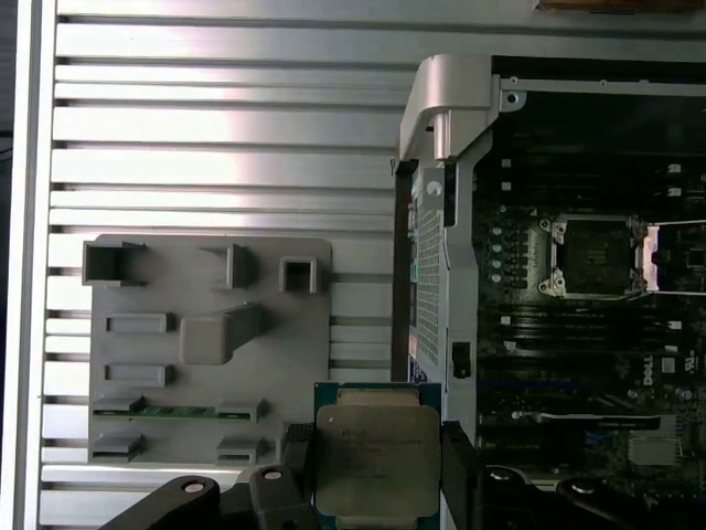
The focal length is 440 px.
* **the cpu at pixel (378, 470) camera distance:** 14.9 centimeters.
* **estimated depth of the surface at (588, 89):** 24.0 centimeters.
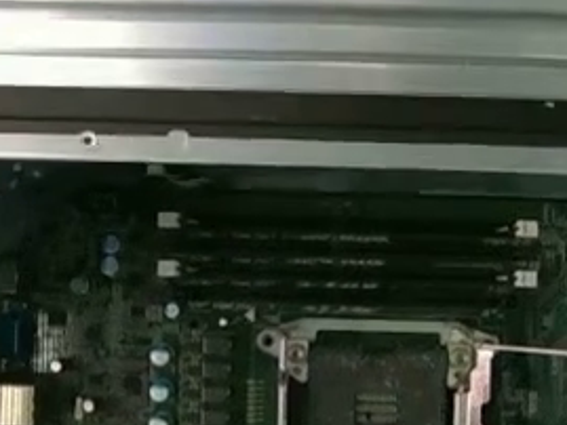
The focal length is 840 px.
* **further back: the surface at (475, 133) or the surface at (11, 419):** The surface at (11, 419).
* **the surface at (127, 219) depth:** 36.1 centimeters.
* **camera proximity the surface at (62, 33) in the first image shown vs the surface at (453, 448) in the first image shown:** The surface at (453, 448) in the first image shown.
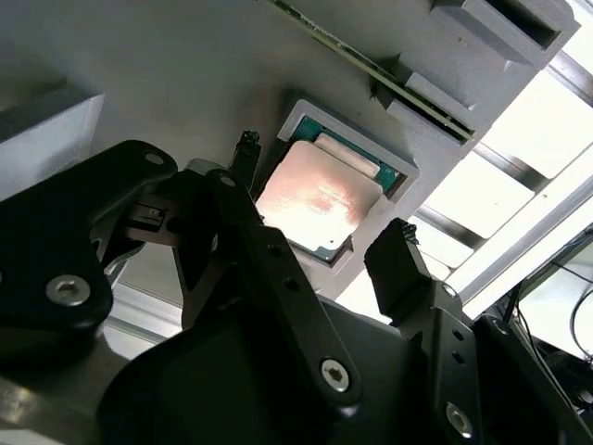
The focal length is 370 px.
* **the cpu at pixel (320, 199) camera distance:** 15.2 centimeters.
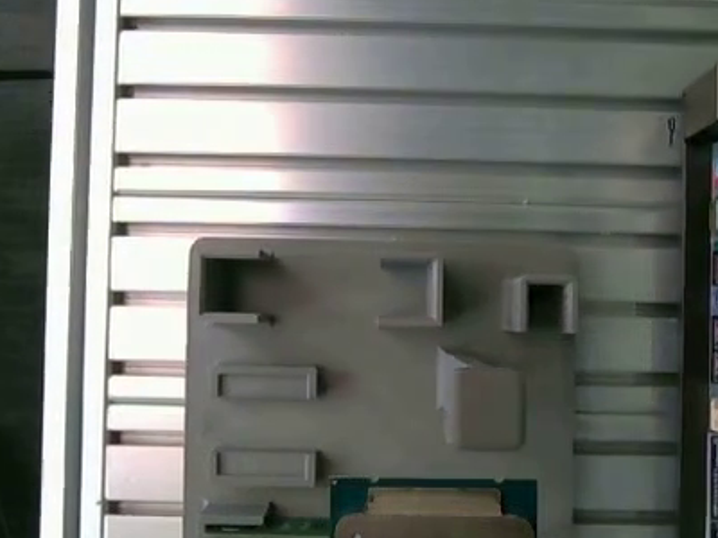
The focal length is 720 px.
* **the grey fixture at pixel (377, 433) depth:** 39.7 centimeters.
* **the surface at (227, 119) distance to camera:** 41.8 centimeters.
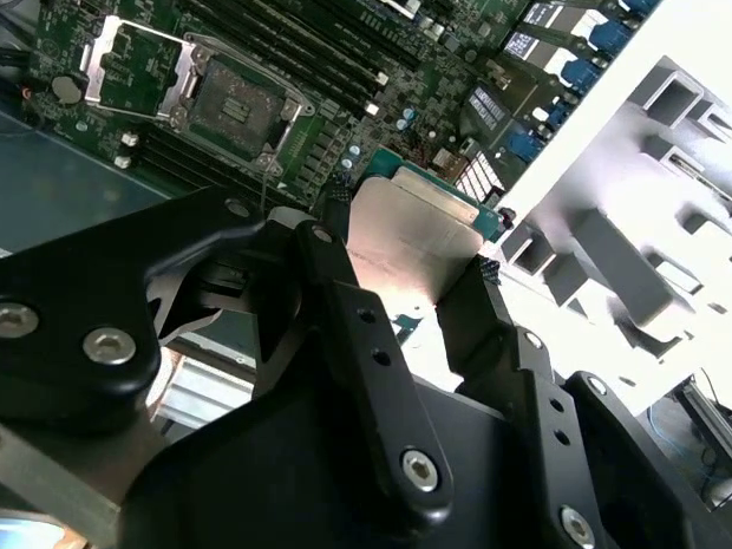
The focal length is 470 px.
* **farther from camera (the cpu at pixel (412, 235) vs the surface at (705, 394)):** The surface at (705, 394).
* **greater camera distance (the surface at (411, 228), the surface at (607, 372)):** The surface at (607, 372).
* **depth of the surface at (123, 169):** 37.4 centimeters.
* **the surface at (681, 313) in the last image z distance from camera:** 29.1 centimeters.
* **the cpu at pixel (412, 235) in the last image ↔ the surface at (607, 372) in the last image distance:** 46.6 centimeters.
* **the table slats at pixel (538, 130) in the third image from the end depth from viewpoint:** 15.7 centimeters.
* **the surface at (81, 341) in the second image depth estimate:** 36.2 centimeters.
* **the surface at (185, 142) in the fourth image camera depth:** 41.8 centimeters.
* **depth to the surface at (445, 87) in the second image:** 38.5 centimeters.
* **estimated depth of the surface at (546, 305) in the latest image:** 46.8 centimeters.
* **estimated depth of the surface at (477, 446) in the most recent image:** 8.0 centimeters.
